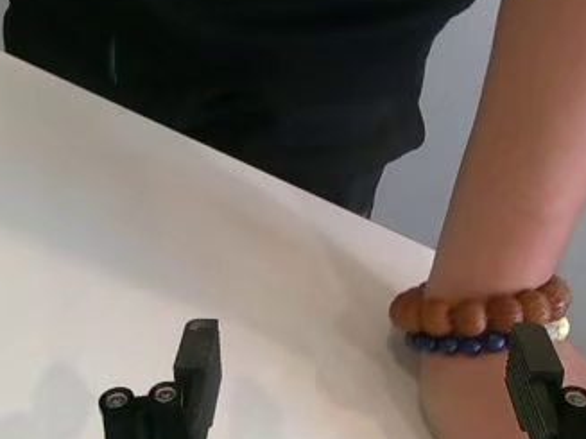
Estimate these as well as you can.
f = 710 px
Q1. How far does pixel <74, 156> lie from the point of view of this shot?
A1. 379 millimeters

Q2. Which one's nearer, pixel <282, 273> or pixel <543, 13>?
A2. pixel <543, 13>

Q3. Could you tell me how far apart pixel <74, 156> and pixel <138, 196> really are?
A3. 43 millimeters

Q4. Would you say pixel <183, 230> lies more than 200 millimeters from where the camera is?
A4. yes

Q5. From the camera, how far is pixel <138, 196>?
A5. 371 millimeters

